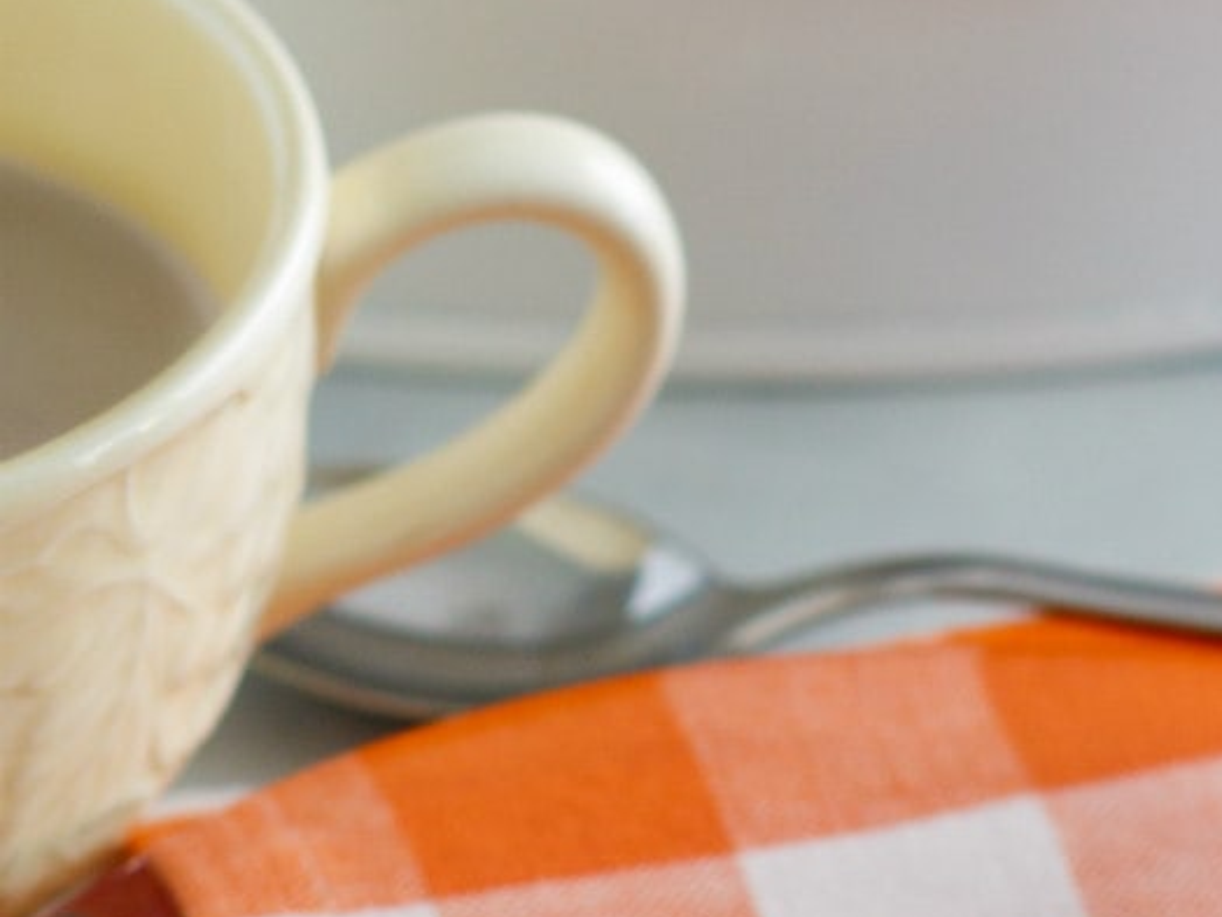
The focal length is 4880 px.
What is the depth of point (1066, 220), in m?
0.486
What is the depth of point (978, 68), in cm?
46.9
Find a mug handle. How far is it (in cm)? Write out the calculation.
Location: (551, 397)
Edges: (267, 633), (591, 129)
Apparent span = √((591 - 267)² + (633 - 129)²) = 599 px
Real span ≈ 5.0 cm
Depth = focal length · real span / apparent span = 4880 · 5.0 / 599 = 40.7 cm
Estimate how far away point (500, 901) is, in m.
0.400
